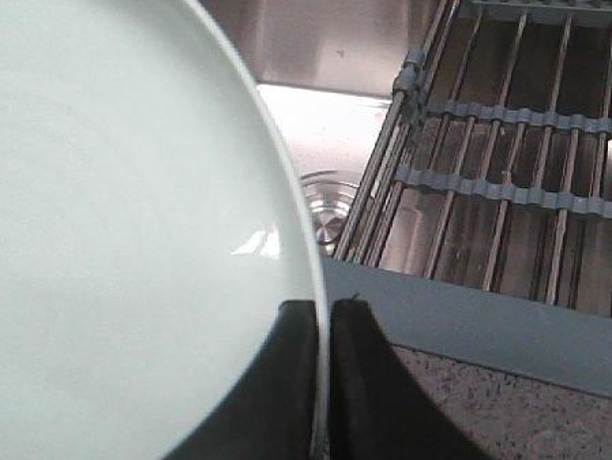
Work out how far the plate at (68,216) is from pixel (265,205).
(A) 8.8 inches
(B) 4.1 inches
(C) 1.9 inches
(D) 18.9 inches
Answer: C
What's the depth to pixel (421,33)?
(A) 35.3 inches
(B) 22.8 inches
Answer: B
How far off is pixel (228,175) from pixel (109,165)?
(A) 0.7 inches
(B) 1.2 inches
(C) 0.3 inches
(D) 0.5 inches
Answer: B
Measure the straight-line distance from pixel (357,380) to pixel (421,33).
(A) 34.9 inches
(B) 21.0 inches
(C) 12.6 inches
Answer: B
Given pixel (357,380) and pixel (228,175), return the one farther from the camera.
(A) pixel (357,380)
(B) pixel (228,175)
Answer: B
Seen from the camera, which is farther off, the plate at (68,216) or pixel (545,152)?
(A) pixel (545,152)
(B) the plate at (68,216)
Answer: A
Estimate depth: pixel (109,165).
(A) 3.3 inches
(B) 6.4 inches
Answer: B
